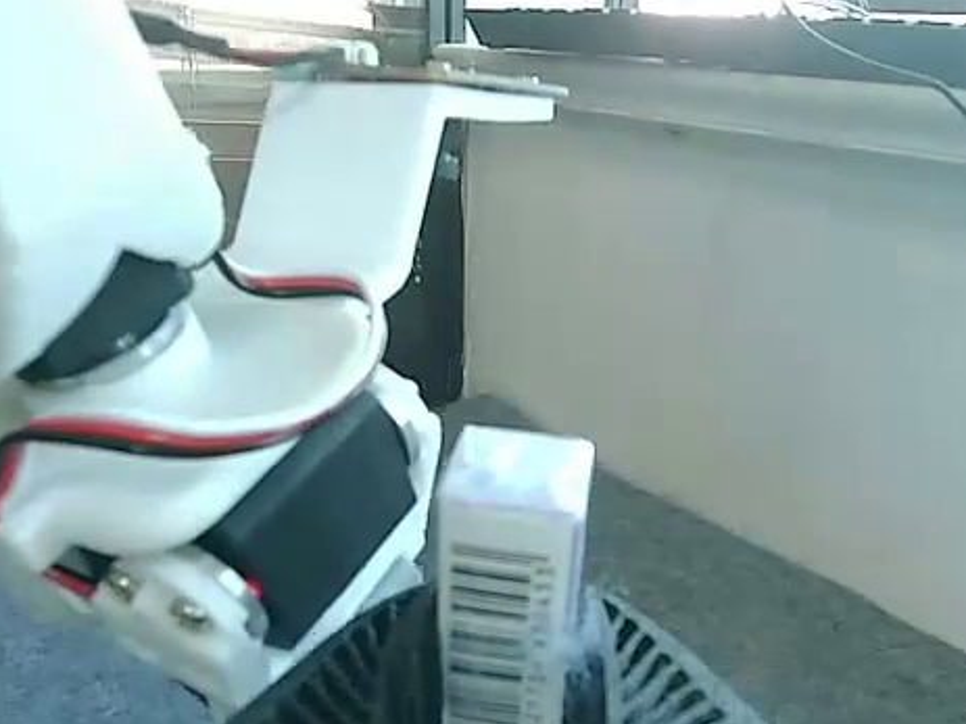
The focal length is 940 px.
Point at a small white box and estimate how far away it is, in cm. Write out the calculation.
Pixel: (503, 583)
Edges: (442, 644), (565, 655)
Size in the image = √((565 - 442)² + (655 - 644)²) = 123 px
Physical size ≈ 1.5 cm
Depth = focal length × physical size / size in the image = 940 × 1.5 / 123 = 11.5 cm
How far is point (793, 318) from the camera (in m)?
0.52
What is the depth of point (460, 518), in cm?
10.6
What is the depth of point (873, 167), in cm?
46.4
